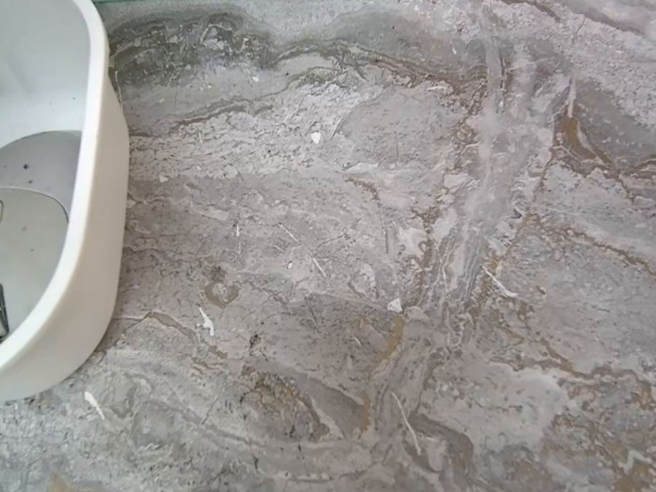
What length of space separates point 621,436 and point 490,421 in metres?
0.049

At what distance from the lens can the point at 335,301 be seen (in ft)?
0.700

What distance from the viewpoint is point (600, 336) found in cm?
21.2

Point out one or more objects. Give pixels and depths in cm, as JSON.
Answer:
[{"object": "storage box", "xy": [99, 126], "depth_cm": 16.8}, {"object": "speckled grey mouse", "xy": [8, 247], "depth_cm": 17.6}]

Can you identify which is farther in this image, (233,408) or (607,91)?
(607,91)

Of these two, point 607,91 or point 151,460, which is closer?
point 151,460

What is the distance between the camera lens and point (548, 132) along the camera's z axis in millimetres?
248

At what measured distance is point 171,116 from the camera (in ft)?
0.810

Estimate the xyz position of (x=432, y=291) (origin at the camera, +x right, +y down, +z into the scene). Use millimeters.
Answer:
(44, 19, 216)

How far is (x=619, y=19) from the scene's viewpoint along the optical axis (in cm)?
27.5

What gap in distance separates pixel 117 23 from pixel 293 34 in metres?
0.099

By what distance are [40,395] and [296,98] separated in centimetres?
17.4

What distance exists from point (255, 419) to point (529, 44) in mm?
223

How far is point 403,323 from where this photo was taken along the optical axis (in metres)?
0.211

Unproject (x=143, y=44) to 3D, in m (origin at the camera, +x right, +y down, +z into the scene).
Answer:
(-0.102, -0.103, 0.264)

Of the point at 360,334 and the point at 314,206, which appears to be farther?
the point at 314,206

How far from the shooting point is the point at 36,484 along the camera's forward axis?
0.182 meters

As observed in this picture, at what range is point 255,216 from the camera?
227 mm
